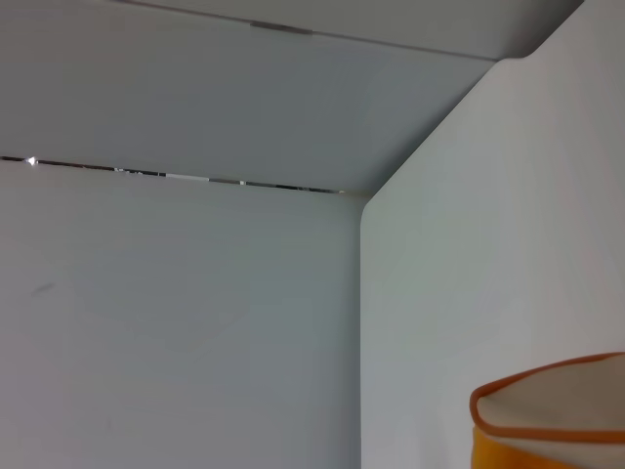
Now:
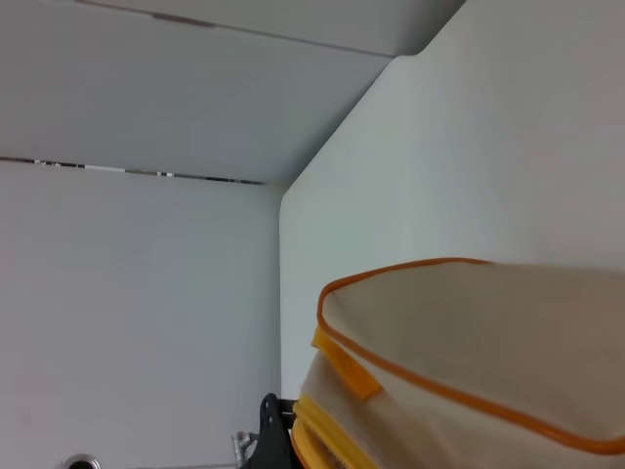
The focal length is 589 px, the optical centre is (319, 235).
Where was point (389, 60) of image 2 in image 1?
[491, 63]
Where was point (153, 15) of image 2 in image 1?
[250, 23]
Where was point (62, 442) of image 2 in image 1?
[144, 448]
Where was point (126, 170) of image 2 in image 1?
[210, 179]
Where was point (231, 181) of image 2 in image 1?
[311, 190]
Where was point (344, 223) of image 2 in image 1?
[435, 236]
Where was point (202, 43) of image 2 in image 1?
[297, 50]
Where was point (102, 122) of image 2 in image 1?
[190, 132]
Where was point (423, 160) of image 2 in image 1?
[534, 171]
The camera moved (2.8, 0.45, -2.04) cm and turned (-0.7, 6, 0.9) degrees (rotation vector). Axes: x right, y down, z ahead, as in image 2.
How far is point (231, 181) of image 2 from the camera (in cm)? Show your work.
Same point in image 1: (311, 190)
Lens distortion: small
With the camera's turn undone = (311, 190) rotated by (0.7, -6, -0.9) degrees = (248, 183)
Shift in x = 248 - 231 = 17 px
Pixels from centre = 248 - 319 = -71 px
Depth = (focal length * move right - pixels from centre * move ahead) / shift = (589 * 2.8 - (-71) * (-2.04)) / 17 = (1649.2 - 144.84) / 17 = 1504.36 / 17 = 88.5 cm
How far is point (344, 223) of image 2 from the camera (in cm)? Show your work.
Same point in image 1: (435, 236)
Lens distortion: small
With the camera's turn undone = (435, 236) rotated by (0.7, -6, -0.9) degrees = (372, 228)
Shift in x = 372 - 344 = 28 px
Pixels from centre = 372 - 319 = 53 px
Depth = (focal length * move right - pixels from centre * move ahead) / shift = (589 * 2.8 - 53 * (-2.04)) / 28 = (1649.2 - (-108.12)) / 28 = 1757.32 / 28 = 62.8 cm
